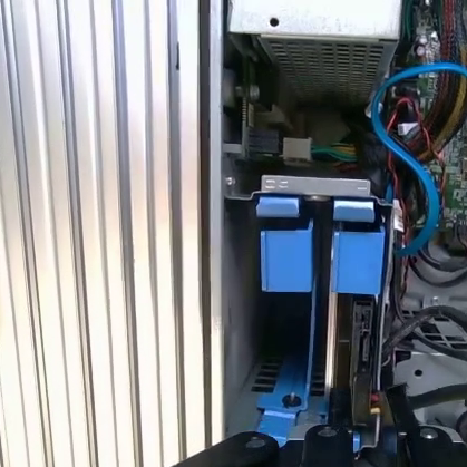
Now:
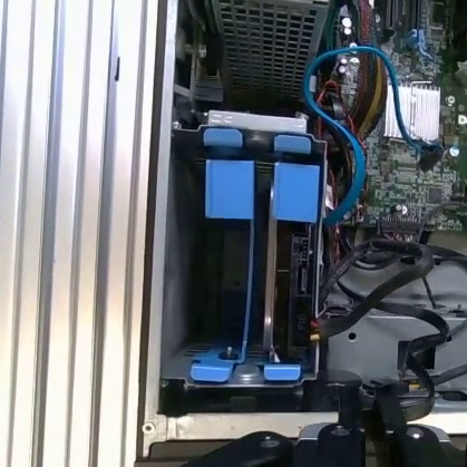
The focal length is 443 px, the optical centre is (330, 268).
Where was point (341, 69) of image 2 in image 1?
[419, 50]
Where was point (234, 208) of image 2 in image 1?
[292, 281]
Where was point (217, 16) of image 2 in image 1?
[269, 51]
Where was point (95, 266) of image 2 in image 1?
[168, 267]
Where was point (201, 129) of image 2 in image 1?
[254, 197]
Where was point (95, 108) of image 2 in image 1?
[157, 105]
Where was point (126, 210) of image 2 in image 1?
[194, 211]
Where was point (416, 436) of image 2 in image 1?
on the gripper
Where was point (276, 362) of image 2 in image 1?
hidden
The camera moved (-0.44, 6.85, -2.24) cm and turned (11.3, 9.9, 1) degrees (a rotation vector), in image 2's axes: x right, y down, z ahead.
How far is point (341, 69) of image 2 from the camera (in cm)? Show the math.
Match in image 1: (419, 50)
Lens distortion: small
Without the rotation = (419, 50) rotated by (-11.3, -9.9, -1) degrees = (335, 152)
Parallax in y = 152 − 69 = 83 px
Pixels from centre = 152 − 268 = -116 px
Depth = (focal length × move down − pixels from centre × move ahead) ÷ parallax = (443 × 6.85 − (-116) × (-2.24)) ÷ 83 = (3034.55 − 259.84) ÷ 83 = 2774.71 ÷ 83 = 33.4 cm
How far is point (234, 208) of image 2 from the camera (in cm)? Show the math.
Match in image 1: (292, 281)
Lens distortion: small
Without the rotation = (292, 281) rotated by (-11.3, -9.9, -1) degrees = (212, 374)
Parallax in y = 374 − 208 = 166 px
Pixels from centre = 374 − 268 = 106 px
Depth = (focal length × move down − pixels from centre × move ahead) ÷ parallax = (443 × 6.85 − 106 × (-2.24)) ÷ 166 = (3034.55 − (-237.44)) ÷ 166 = 3271.99 ÷ 166 = 19.7 cm
